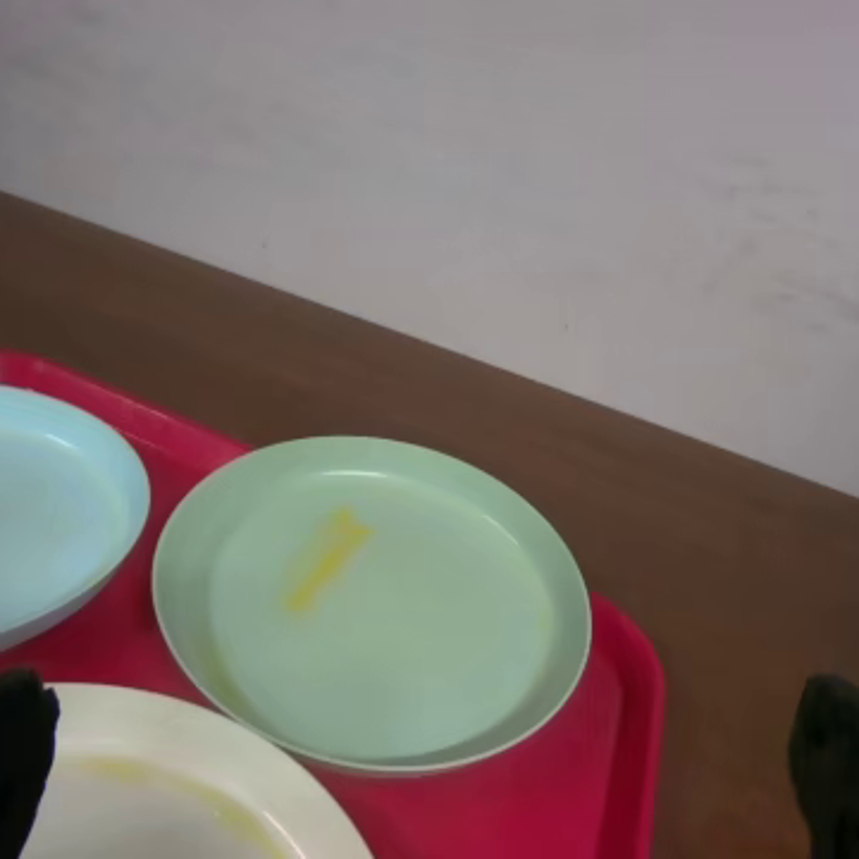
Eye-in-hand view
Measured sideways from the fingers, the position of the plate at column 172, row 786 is 82 mm left.
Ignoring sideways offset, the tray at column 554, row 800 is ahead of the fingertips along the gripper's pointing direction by 134 mm.
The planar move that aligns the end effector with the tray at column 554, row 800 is 51 mm right and 178 mm down.
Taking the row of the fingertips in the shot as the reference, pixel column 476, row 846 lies below it.
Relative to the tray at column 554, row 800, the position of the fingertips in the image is higher.
